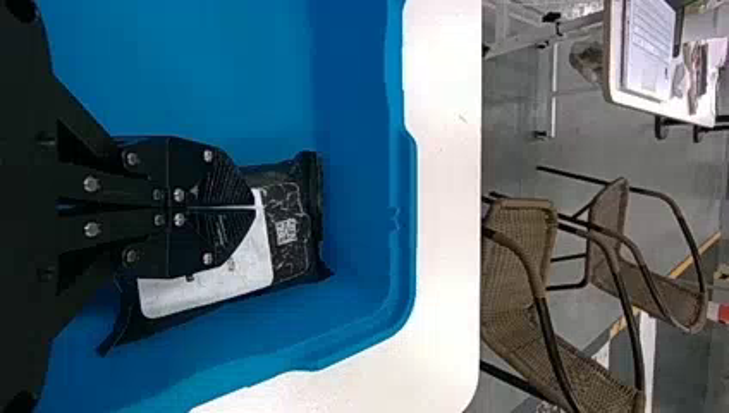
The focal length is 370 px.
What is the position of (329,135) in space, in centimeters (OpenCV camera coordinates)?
(-2.8, -4.7, 25.3)

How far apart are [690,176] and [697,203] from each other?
2.416 feet

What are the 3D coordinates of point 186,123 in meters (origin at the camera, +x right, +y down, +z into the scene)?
(-0.102, -0.045, 0.206)

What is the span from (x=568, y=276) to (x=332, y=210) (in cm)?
248.0

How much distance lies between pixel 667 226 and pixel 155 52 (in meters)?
5.56

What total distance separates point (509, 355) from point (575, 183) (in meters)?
1.72

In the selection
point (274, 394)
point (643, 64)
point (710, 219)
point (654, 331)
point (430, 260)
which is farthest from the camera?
point (710, 219)

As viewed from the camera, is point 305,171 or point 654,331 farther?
point 654,331

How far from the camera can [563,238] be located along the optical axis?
2280 millimetres

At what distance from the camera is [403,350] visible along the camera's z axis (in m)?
0.35

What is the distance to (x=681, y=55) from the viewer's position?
3.615 ft

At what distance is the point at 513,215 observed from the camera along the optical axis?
1.09m

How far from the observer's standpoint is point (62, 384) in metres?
0.15

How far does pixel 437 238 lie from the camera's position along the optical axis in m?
0.36

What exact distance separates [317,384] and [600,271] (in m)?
1.70

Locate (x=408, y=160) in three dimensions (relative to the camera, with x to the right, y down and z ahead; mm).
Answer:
(22, -26, 222)

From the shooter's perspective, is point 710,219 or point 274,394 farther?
point 710,219

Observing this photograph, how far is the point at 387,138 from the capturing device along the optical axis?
22.1cm

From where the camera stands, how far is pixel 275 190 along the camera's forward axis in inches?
8.12

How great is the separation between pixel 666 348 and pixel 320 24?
5530mm

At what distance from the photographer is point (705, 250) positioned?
5678mm

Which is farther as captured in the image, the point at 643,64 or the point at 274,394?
the point at 643,64

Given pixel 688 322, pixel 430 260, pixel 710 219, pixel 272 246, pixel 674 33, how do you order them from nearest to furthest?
pixel 272 246, pixel 430 260, pixel 674 33, pixel 688 322, pixel 710 219
